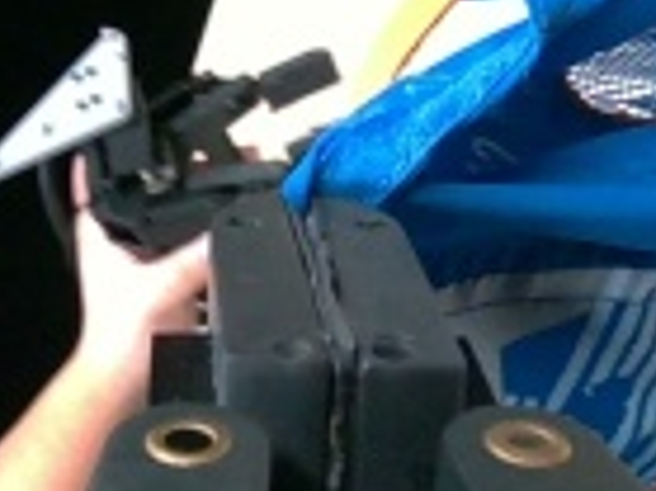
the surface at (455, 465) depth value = 71 millimeters
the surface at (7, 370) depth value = 1544 millimeters
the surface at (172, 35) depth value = 1447 millimeters
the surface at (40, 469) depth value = 541 millimeters
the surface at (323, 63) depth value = 518 millimeters
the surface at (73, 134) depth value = 456 millimeters
